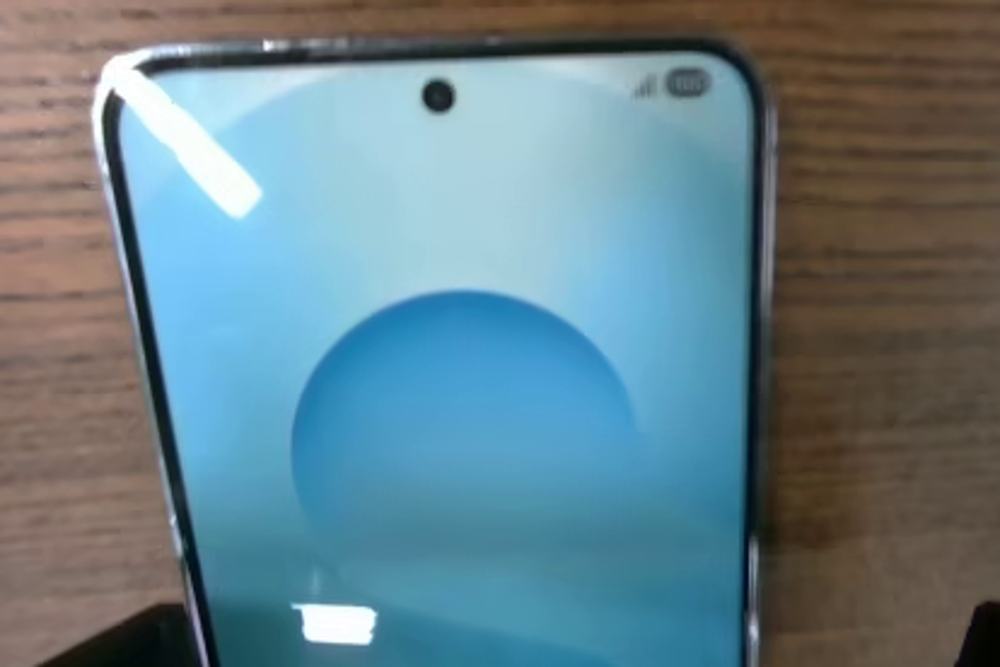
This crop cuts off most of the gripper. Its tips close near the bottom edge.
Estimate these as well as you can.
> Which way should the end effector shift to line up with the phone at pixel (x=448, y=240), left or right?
left
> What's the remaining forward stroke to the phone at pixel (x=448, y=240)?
approximately 1.8 cm
